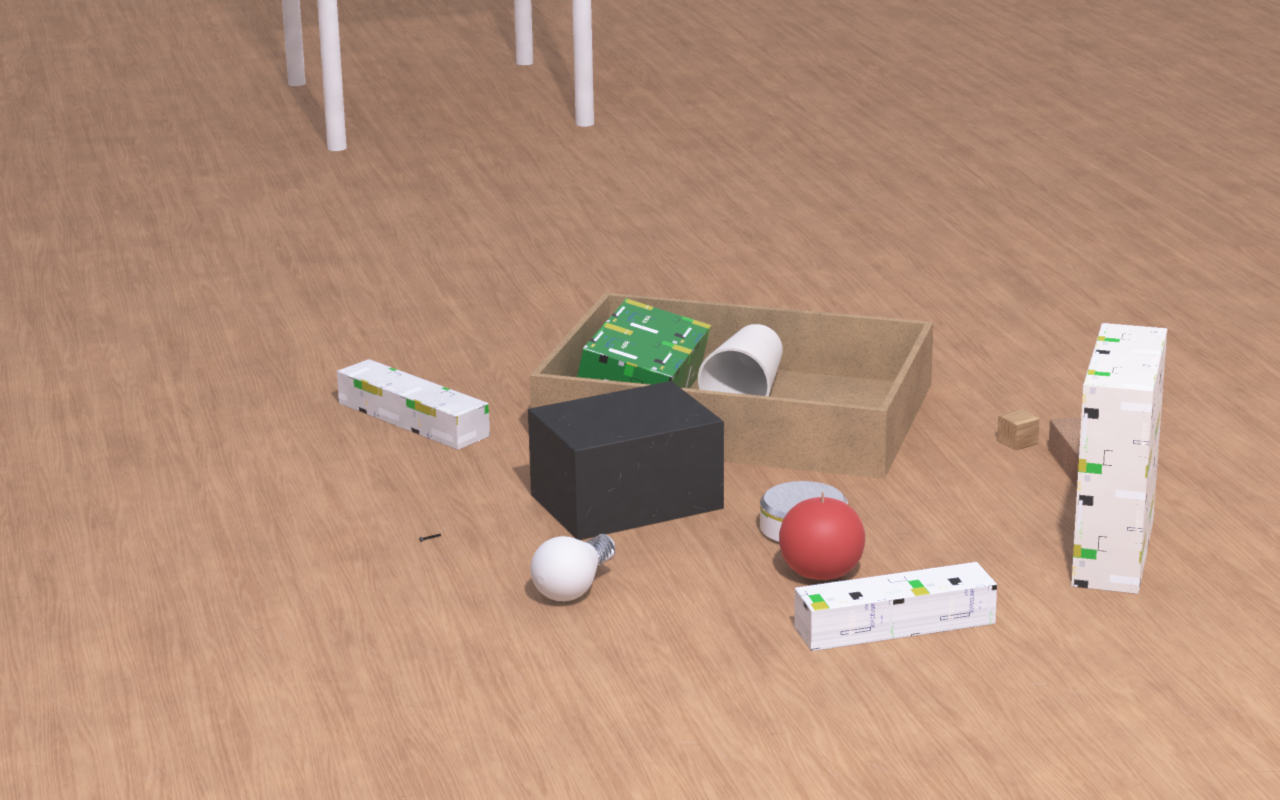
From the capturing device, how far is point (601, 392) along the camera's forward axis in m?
2.512

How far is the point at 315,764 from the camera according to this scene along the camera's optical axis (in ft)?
6.433

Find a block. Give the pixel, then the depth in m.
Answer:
[1018, 429], 2.505 m

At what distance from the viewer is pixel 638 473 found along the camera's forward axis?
7.665ft

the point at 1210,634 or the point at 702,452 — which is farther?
the point at 702,452

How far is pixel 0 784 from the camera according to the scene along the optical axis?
194.0 cm

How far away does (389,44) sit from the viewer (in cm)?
412.5

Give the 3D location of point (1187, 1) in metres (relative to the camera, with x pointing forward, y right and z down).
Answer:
(4.316, 0.981, -0.714)

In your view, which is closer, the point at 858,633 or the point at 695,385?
the point at 858,633

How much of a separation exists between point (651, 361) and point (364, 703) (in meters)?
0.646

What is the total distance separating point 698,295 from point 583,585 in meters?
0.829

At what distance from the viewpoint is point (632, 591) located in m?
2.234

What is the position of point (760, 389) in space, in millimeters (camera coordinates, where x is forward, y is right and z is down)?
(2635, 132, -11)

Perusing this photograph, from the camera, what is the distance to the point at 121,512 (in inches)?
94.90

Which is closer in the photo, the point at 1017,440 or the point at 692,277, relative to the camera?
the point at 1017,440

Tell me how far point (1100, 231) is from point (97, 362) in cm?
129.8

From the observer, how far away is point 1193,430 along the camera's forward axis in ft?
8.382

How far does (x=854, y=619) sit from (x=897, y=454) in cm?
42.0
